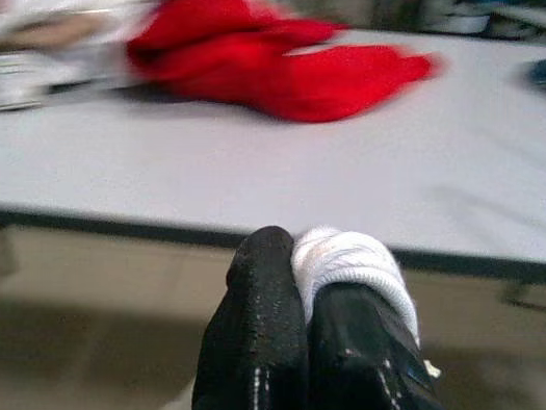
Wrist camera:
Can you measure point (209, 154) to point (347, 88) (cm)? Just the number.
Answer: 18.6
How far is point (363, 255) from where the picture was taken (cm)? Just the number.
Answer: 7.4
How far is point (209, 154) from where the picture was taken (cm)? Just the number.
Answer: 34.5
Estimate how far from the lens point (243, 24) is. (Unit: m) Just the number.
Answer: 0.417
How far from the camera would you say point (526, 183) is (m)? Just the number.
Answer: 0.342
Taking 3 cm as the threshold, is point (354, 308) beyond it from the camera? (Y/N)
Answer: Y
